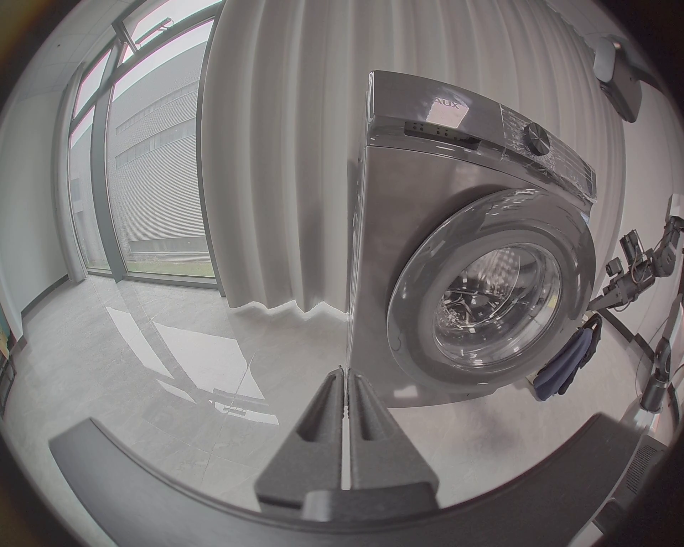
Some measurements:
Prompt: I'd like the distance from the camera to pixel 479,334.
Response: about 0.416 m

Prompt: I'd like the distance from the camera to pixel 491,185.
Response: about 0.229 m

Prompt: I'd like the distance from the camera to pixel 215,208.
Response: about 0.734 m

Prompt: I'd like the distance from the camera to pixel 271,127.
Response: about 0.625 m

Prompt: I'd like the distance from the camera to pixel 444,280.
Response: about 0.293 m

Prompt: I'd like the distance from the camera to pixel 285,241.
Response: about 0.862 m

